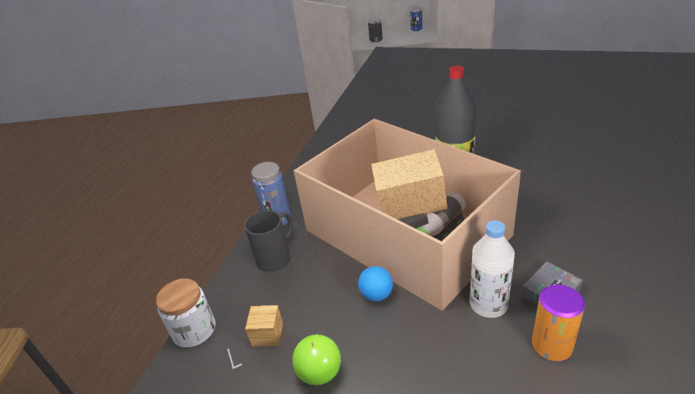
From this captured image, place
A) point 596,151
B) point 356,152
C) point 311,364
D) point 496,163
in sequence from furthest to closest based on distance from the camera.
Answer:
1. point 596,151
2. point 356,152
3. point 496,163
4. point 311,364

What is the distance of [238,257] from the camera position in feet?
3.69

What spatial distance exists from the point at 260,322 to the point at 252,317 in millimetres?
23

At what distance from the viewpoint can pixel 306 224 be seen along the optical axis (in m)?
1.15

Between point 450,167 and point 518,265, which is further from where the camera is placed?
point 450,167

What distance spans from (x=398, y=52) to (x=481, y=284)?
1264 millimetres

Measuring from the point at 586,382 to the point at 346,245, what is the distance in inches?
20.00

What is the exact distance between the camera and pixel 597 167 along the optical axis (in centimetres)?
123.3

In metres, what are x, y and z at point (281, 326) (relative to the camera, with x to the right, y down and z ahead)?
(-0.125, 0.244, 0.951)

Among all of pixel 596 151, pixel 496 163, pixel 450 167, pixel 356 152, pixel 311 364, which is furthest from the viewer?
pixel 596 151

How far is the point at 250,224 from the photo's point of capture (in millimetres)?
1063

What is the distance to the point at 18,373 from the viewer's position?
196.9 cm

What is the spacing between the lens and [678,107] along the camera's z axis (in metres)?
1.40

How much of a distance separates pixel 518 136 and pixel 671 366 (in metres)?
0.72

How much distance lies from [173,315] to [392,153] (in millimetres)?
615

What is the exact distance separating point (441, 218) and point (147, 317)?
5.264ft

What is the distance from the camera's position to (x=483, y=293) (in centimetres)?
88.6

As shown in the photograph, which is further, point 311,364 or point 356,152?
point 356,152

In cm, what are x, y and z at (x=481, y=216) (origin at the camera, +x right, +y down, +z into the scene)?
(24.4, 3.5, 91.6)

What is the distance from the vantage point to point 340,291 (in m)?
1.01

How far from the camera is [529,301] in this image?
937 mm

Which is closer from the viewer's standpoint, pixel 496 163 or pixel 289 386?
pixel 289 386

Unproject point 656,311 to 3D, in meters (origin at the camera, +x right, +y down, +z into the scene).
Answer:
(0.546, 0.202, 0.889)
